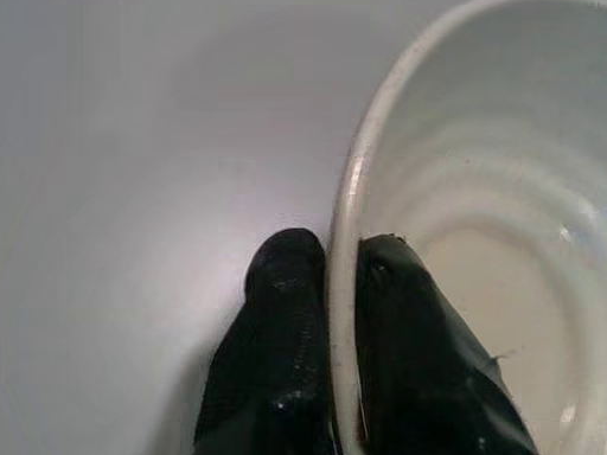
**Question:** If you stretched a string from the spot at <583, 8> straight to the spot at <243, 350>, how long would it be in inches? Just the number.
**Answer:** 4.3

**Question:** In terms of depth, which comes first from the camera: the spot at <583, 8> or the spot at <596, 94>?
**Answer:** spot at <583, 8>

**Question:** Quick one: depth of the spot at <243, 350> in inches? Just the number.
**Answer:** 2.6

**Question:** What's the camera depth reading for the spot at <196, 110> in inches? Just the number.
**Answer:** 6.5

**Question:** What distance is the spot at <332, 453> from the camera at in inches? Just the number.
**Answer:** 2.7

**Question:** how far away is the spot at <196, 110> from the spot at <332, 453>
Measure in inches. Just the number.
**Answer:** 5.0

